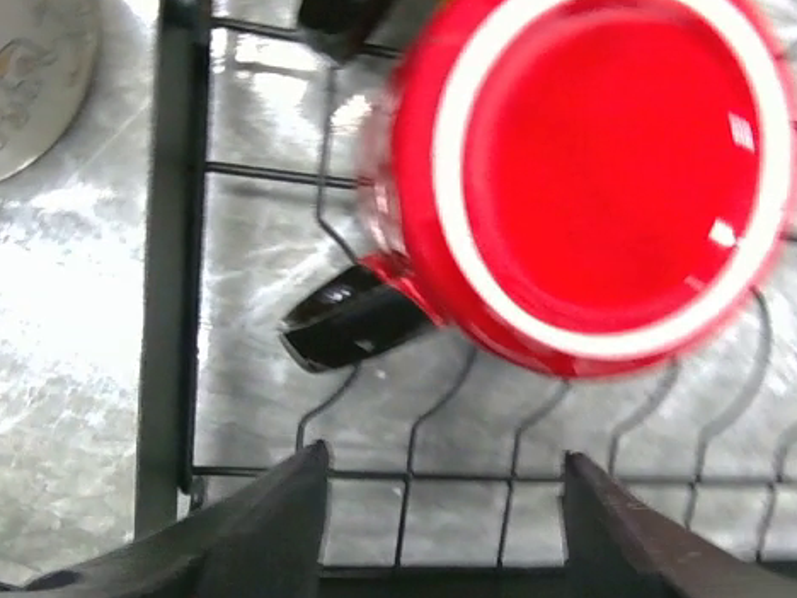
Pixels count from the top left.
How far is the red cup from where the fingertips are?
Around 6.7 cm

